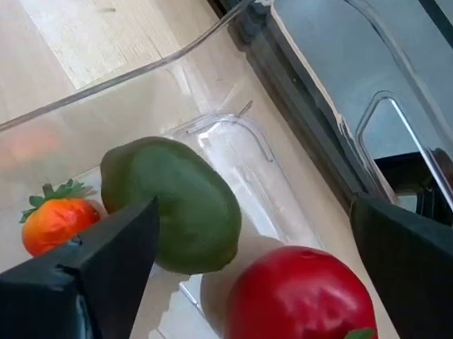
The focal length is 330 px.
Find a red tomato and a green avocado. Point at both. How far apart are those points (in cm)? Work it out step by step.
Red tomato: at (299, 297), depth ≈ 12.3 cm
Green avocado: at (153, 168), depth ≈ 13.3 cm
Gap across the image ≈ 7.5 cm
Depth gap = 13.3 − 12.3 = 1.0 cm
Straight-line distance = √(gap across the image² + depth gap²) = √(7.5² + 1.0²) = 7.6 cm
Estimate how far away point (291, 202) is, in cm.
20.0
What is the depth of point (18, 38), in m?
0.18
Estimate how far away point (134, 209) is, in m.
0.09
